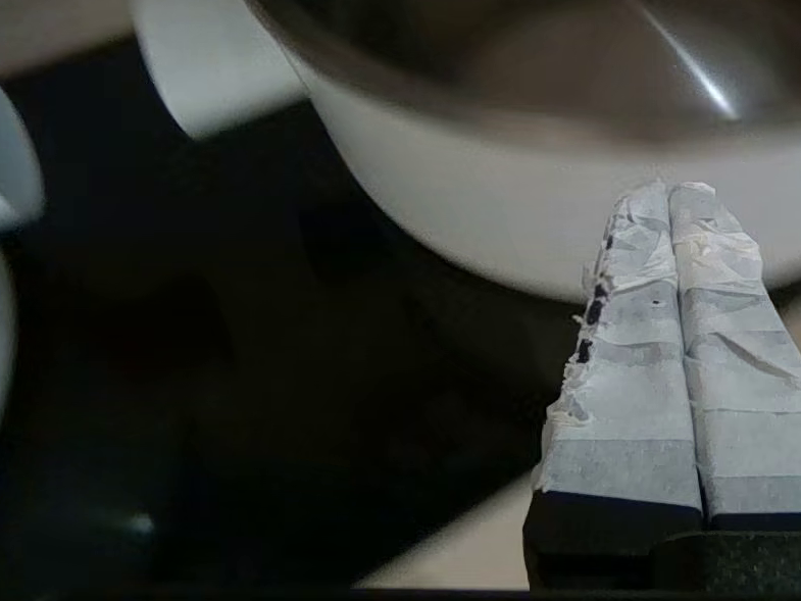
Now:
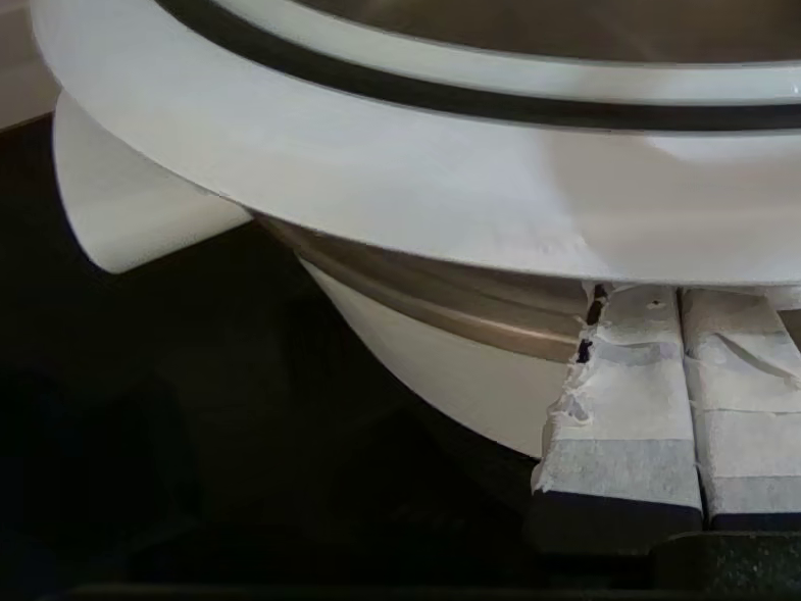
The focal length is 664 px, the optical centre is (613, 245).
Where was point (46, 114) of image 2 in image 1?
[86, 40]
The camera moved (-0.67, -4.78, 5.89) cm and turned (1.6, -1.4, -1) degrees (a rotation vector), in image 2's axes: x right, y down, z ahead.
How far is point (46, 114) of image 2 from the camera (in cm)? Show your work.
In image 1: (86, 40)
Lens distortion: too large to triangulate
Depth by eye ≈ 33.9 cm
